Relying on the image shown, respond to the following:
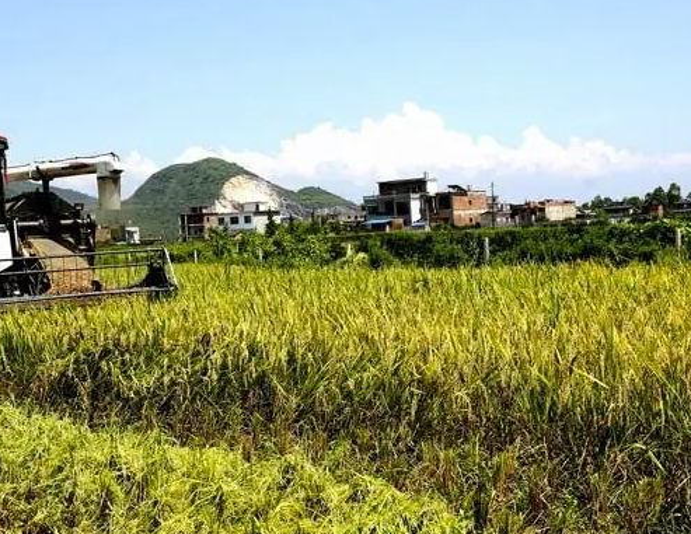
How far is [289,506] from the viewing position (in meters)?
3.71

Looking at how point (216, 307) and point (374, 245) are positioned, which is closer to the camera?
point (216, 307)

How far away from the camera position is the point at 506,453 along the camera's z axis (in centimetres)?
404

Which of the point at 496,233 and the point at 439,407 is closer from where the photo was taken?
the point at 439,407

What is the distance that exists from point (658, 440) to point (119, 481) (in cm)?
264

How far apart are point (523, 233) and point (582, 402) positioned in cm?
2289

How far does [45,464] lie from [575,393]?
2.84m

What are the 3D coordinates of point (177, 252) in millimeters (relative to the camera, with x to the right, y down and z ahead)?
(-6135, -509, 29907)

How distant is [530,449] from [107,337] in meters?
3.84

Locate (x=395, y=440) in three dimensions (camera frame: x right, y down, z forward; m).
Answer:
(0.28, 0.97, 4.65)

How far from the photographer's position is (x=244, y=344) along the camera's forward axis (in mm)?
5789

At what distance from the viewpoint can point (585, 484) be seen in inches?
155

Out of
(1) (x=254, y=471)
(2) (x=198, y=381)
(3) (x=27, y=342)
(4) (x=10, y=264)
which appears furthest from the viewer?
(4) (x=10, y=264)

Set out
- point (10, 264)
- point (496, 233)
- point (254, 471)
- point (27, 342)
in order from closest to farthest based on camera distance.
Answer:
point (254, 471) → point (27, 342) → point (10, 264) → point (496, 233)

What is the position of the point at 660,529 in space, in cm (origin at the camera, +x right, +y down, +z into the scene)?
(137, 114, 367)

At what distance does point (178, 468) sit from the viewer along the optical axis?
430 cm

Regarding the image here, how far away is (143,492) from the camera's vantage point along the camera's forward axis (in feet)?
13.4

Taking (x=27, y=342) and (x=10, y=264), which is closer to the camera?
(x=27, y=342)

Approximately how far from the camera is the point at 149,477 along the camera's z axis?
419 cm

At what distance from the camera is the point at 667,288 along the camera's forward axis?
7356 millimetres

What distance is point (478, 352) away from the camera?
486cm

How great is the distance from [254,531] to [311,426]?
1535mm

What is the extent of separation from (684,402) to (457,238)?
23.9 m
